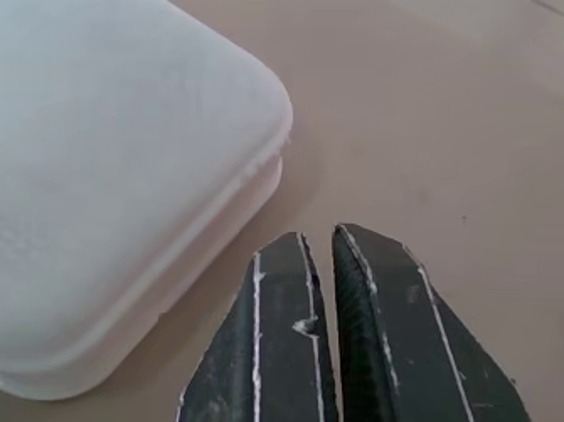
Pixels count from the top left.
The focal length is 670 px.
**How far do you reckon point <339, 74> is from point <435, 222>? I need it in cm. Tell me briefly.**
The vector from point <339, 74> to point <435, 222> has a length of 4.9 cm.

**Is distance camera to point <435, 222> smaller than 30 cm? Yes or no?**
yes

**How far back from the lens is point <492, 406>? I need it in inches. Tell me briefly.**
The z-distance from the camera to point <492, 406> is 2.5 in.

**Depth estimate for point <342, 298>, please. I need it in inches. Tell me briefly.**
The camera is separated from point <342, 298> by 3.2 in.

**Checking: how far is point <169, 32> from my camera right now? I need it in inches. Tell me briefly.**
In this image, the depth of point <169, 32> is roughly 5.6 in.

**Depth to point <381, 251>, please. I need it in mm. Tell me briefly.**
The camera sees point <381, 251> at a depth of 84 mm.

